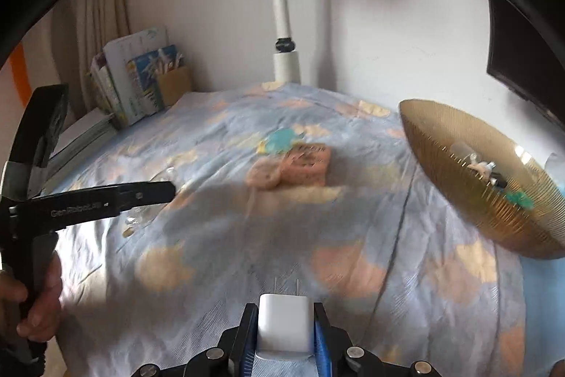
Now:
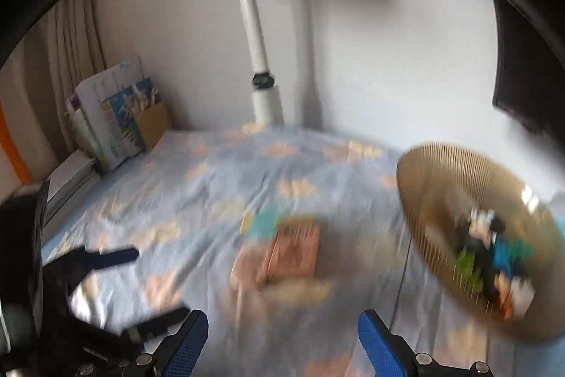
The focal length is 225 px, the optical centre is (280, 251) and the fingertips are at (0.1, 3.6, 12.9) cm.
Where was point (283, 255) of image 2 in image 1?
[297, 161]
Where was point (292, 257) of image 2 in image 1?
[305, 163]
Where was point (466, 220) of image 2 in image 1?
[466, 161]
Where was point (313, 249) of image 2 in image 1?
[325, 160]
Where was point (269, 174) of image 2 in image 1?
[285, 118]
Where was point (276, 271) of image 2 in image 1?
[289, 171]
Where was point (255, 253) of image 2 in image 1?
[270, 162]
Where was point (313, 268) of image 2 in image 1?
[324, 172]
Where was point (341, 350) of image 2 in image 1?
[351, 240]
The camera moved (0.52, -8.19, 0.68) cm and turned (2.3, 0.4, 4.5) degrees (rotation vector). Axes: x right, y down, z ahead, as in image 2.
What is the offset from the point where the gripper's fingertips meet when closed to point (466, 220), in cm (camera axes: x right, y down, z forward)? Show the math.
Match in image 1: (466, 161)
Lens distortion: too large to triangulate
Depth ≈ 18.7 cm
Right of the camera ≈ 20.8 cm
Down from the camera ≈ -3.5 cm
From the fingertips = (right, down, depth) - fingertips = (20.8, -3.5, 18.7) - (0.1, 3.6, 12.9) = (20.7, -7.1, 5.8) cm
Is that point where the fingertips would close? no
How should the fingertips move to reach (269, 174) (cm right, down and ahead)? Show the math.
Match in image 1: (285, 118)
Lens distortion: too large to triangulate
Depth ≈ 30.3 cm
Right of the camera ≈ -1.6 cm
Down from the camera ≈ -10.7 cm
From the fingertips = (right, down, depth) - fingertips = (-1.6, -10.7, 30.3) - (0.1, 3.6, 12.9) = (-1.7, -14.3, 17.4) cm
Is that point where the fingertips would close? no
